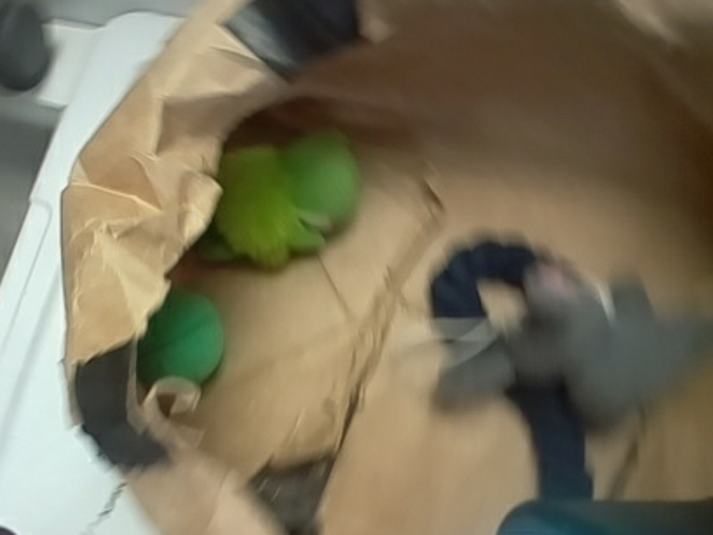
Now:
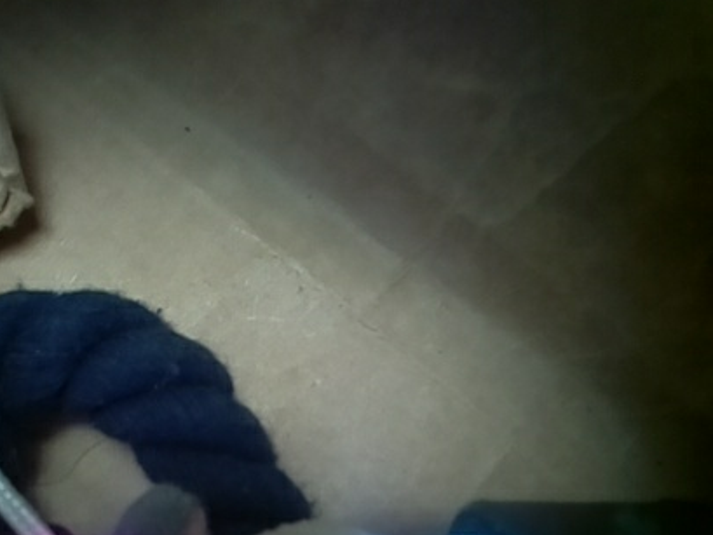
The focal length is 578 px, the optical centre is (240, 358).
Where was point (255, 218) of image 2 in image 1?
[516, 190]
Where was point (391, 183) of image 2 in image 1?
[561, 160]
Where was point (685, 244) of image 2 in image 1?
[668, 145]
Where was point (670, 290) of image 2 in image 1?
[670, 160]
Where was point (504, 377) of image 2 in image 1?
[626, 212]
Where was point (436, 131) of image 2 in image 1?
[574, 138]
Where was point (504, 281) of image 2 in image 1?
[613, 179]
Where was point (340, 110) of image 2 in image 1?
[536, 142]
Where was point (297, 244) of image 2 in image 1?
[535, 193]
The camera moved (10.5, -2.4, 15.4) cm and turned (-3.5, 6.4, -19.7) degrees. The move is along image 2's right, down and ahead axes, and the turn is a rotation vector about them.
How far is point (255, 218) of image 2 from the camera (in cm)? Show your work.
Match in image 1: (516, 190)
Lens distortion: small
Without the rotation = (516, 190) rotated by (3.5, -6.4, 19.7) degrees = (489, 250)
Parallax in x = 489 − 255 = 234 px
Pixels from centre = 489 − 240 = 249 px
Depth = (focal length × move right − pixels from centre × move ahead) ÷ parallax = (578 × 10.5 − 249 × 15.4) ÷ 234 = (6069 − 3834.6) ÷ 234 = 2234.4 ÷ 234 = 9.5 cm
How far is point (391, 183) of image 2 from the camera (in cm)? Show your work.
Match in image 1: (561, 160)
Lens distortion: too large to triangulate
Depth ≈ 8.4 cm
